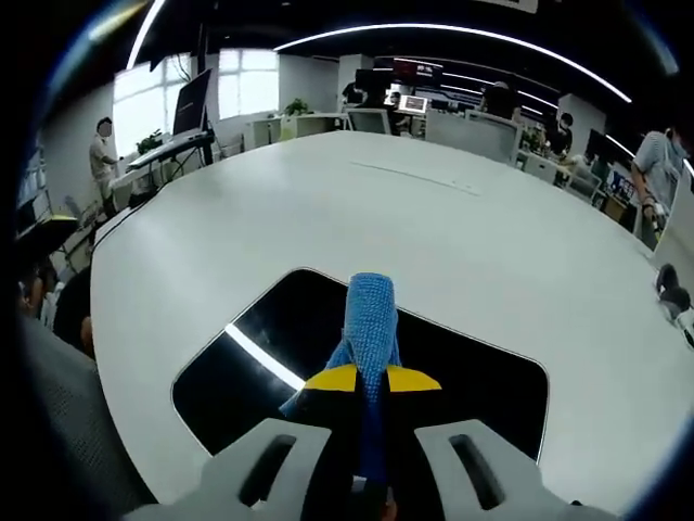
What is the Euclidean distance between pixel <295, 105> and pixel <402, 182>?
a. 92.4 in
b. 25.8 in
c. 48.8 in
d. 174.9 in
d. 174.9 in
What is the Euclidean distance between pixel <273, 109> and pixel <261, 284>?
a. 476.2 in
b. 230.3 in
b. 230.3 in
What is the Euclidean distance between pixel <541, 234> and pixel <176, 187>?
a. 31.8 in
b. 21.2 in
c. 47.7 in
a. 31.8 in
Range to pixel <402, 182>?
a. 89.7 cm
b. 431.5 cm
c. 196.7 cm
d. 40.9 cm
d. 40.9 cm
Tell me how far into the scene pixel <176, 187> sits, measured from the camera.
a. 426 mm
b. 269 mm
a. 426 mm
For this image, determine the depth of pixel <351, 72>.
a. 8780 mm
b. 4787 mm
b. 4787 mm
